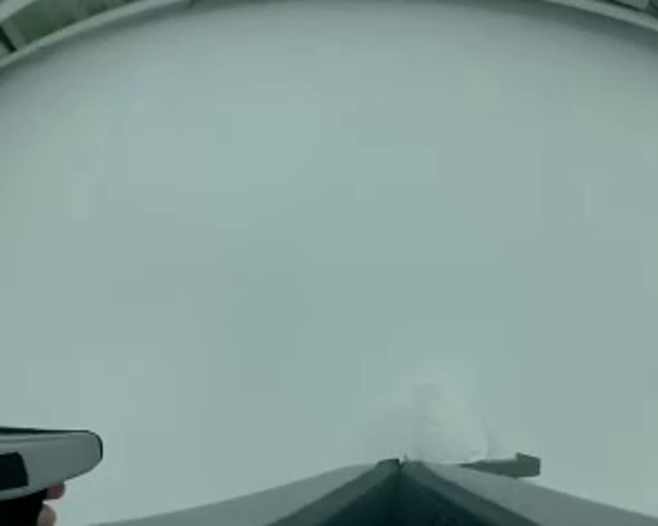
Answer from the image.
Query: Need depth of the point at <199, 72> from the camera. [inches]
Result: That's 38.5 in.
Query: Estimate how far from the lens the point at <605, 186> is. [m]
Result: Close to 0.600 m.
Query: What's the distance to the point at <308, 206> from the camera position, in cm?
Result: The camera is 66.4 cm from the point at <308, 206>.
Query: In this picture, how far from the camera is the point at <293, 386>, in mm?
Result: Close to 516 mm.
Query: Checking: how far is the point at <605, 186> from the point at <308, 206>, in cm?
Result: About 66.3 cm.
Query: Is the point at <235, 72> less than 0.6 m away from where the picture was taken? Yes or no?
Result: no
